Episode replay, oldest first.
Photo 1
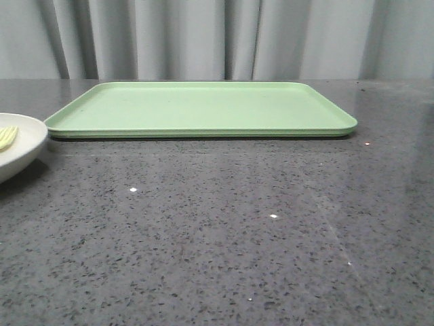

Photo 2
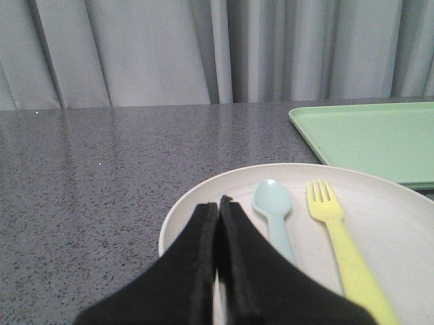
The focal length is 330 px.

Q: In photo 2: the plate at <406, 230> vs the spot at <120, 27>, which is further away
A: The spot at <120, 27>
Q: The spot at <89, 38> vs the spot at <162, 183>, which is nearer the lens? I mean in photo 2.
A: The spot at <162, 183>
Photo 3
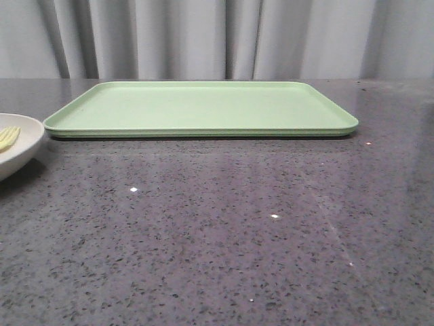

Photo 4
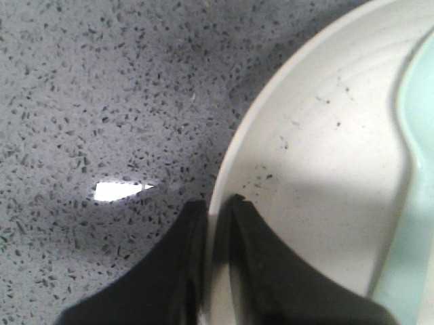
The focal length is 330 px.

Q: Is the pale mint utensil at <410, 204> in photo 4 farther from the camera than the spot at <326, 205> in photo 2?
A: No
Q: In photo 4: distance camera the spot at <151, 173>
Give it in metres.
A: 0.134 m
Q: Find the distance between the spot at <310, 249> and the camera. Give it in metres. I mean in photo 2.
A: 0.241 m
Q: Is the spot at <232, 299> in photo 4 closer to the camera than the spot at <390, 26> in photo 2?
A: Yes
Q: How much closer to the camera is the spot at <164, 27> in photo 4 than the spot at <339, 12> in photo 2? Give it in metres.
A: 0.485 m
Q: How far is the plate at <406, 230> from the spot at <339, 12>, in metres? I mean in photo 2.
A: 0.485 m
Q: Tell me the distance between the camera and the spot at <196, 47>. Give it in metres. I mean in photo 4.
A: 0.132 m
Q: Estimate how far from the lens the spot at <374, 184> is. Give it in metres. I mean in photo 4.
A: 0.138 m
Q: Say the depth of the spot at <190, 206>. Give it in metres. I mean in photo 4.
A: 0.112 m
